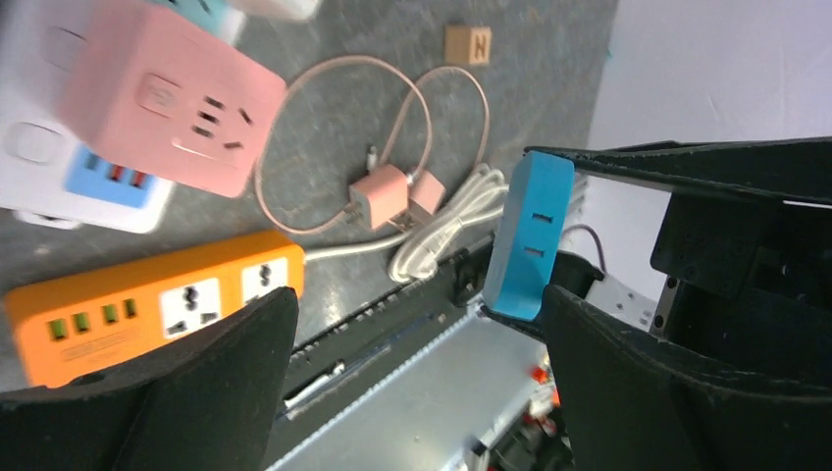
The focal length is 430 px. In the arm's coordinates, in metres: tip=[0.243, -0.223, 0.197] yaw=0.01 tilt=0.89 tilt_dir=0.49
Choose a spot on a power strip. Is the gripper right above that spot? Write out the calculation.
Power strip: at (90, 318)
Going straight down, the gripper lands at: (193, 168)
Offset right in the image ≈ -0.080 m
Offset up in the image ≈ -0.053 m
Image right, in the arm's axes = (cos(yaw), sin(yaw)) = (cos(0.01), sin(0.01)) = (1.000, 0.010)
Image up, in the arm's axes = (-sin(yaw), cos(yaw)) = (-0.010, 1.000)
Move = offset right * image right + offset up * image up = -0.080 * (1.000, 0.010) + (-0.053) * (-0.010, 1.000) = (-0.079, -0.054) m
Goal = tip + move = (0.243, -0.223) + (-0.079, -0.054) = (0.164, -0.277) m
Distance to move = sqrt((-0.079)^2 + (-0.054)^2) = 0.096 m
Lined up (within 0.02 m)? 0.096 >= 0.02, so no
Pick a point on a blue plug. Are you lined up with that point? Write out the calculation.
Blue plug: at (527, 240)
Going straight down, the gripper lands at: (193, 168)
Offset right in the image ≈ 0.034 m
Offset up in the image ≈ 0.013 m (as if seen from straight overhead; perspective puts the point's pixel below the landing spot)
Image right, in the arm's axes = (cos(yaw), sin(yaw)) = (cos(0.01), sin(0.01)) = (1.000, 0.010)
Image up, in the arm's axes = (-sin(yaw), cos(yaw)) = (-0.010, 1.000)
Move = offset right * image right + offset up * image up = 0.034 * (1.000, 0.010) + 0.013 * (-0.010, 1.000) = (0.034, 0.013) m
Goal = tip + move = (0.243, -0.223) + (0.034, 0.013) = (0.277, -0.210) m
Distance to move = sqrt(0.034^2 + 0.013^2) = 0.036 m
Lined up (within 0.02 m)? 0.036 >= 0.02, so no
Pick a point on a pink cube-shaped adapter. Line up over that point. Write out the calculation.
Pink cube-shaped adapter: at (172, 102)
Going straight down, the gripper lands at: (193, 168)
Offset right in the image ≈ -0.031 m
Offset up in the image ≈ 0.056 m
Image right, in the arm's axes = (cos(yaw), sin(yaw)) = (cos(0.01), sin(0.01)) = (1.000, 0.010)
Image up, in the arm's axes = (-sin(yaw), cos(yaw)) = (-0.010, 1.000)
Move = offset right * image right + offset up * image up = -0.031 * (1.000, 0.010) + 0.056 * (-0.010, 1.000) = (-0.032, 0.056) m
Goal = tip + move = (0.243, -0.223) + (-0.032, 0.056) = (0.211, -0.167) m
Distance to move = sqrt((-0.032)^2 + 0.056^2) = 0.064 m
Lined up to begin with (within 0.02 m)? 0.064 >= 0.02, so no
